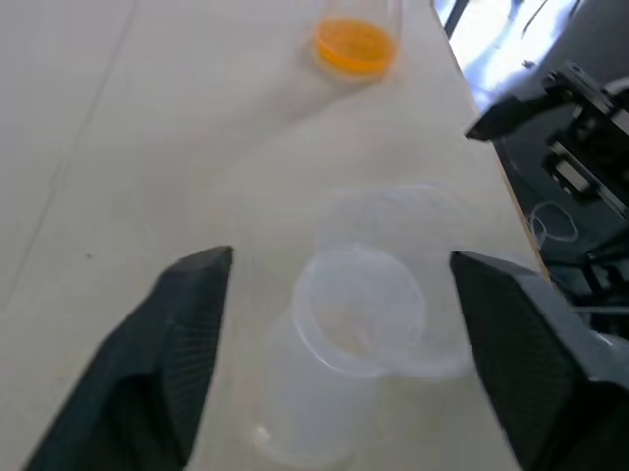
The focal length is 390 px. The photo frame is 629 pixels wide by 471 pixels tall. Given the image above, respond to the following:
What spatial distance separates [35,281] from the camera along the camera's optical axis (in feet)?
0.816

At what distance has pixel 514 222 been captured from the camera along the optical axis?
340 mm

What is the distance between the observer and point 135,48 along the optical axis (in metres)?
0.394

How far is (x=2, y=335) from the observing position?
228 millimetres

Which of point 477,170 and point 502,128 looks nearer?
point 502,128

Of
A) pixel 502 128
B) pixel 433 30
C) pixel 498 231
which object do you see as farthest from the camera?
pixel 433 30

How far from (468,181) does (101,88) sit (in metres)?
0.351

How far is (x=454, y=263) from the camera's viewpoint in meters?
0.104

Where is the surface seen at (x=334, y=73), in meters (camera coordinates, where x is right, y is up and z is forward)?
(0.022, 0.176, 0.412)

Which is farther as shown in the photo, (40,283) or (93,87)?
(93,87)

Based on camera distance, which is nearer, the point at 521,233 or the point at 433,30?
the point at 521,233

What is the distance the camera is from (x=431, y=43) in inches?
18.35

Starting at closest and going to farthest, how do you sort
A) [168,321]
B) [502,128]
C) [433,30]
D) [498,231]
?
1. [168,321]
2. [502,128]
3. [498,231]
4. [433,30]

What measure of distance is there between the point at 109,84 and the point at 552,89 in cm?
36.6

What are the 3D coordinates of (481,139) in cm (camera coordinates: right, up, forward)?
(10.1, 5.9, 23.1)

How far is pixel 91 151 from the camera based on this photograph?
1.027 ft

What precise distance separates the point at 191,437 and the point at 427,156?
13.28 inches

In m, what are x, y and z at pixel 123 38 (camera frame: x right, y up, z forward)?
(-0.200, 0.209, 0.401)

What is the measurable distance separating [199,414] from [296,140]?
0.300m

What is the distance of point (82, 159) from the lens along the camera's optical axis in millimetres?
307

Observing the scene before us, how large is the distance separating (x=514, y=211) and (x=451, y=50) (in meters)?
0.238

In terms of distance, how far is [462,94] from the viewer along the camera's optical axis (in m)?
0.423

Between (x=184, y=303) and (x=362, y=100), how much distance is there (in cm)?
36.6
